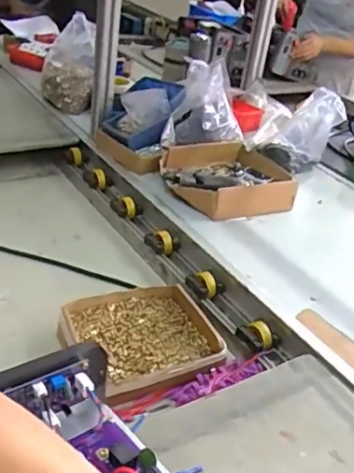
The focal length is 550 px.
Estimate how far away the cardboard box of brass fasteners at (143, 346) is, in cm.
86.2
